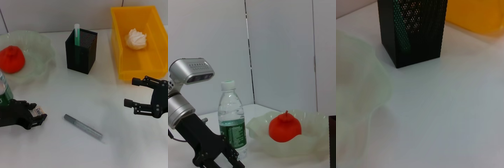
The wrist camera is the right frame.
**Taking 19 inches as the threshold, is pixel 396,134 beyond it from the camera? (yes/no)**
No

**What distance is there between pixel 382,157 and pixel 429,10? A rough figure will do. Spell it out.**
Seven inches

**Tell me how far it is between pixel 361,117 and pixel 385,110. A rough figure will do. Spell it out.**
One inch

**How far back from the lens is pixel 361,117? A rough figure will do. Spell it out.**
Nine inches

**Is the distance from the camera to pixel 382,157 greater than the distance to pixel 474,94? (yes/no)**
No

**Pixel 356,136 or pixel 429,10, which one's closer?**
Pixel 356,136

